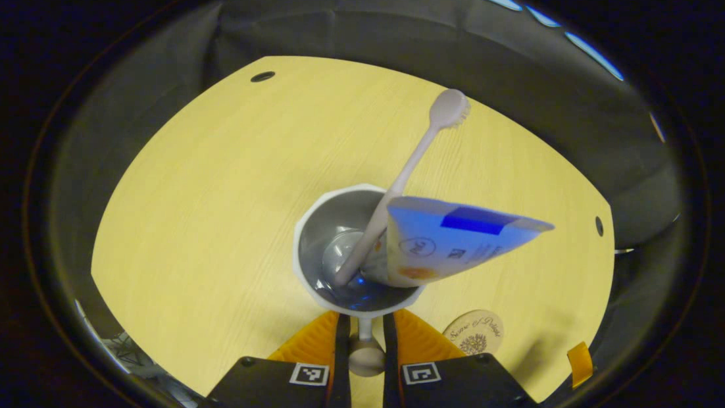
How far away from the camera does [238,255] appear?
0.215 meters

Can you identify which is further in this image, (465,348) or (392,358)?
(465,348)

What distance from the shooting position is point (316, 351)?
80 millimetres

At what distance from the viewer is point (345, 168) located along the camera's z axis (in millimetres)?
281

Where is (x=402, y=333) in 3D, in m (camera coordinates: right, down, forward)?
(0.023, 0.084, 0.098)

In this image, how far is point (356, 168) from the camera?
0.925 feet

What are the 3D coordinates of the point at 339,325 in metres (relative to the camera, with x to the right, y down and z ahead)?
(-0.015, 0.086, 0.111)

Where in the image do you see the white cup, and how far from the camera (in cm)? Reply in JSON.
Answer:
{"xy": [318, 234], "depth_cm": 14.7}

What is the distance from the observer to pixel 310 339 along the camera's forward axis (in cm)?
9.3

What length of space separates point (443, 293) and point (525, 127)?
0.512 metres

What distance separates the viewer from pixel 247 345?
0.161 m

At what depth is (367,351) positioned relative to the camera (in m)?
0.091

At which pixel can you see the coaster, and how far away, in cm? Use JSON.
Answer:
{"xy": [473, 331], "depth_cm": 18.6}

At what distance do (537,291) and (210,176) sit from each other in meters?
0.547

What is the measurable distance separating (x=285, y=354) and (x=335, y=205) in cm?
11.3

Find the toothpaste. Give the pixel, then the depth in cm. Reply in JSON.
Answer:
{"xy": [458, 239], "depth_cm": 5.2}

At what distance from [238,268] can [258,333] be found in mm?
92

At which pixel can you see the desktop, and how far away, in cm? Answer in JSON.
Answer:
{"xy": [208, 197], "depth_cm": 24.8}

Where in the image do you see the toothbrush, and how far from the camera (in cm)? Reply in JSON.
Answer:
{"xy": [406, 170], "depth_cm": 12.8}

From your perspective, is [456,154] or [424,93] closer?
[456,154]

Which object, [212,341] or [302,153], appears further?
[302,153]

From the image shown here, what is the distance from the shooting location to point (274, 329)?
178 millimetres
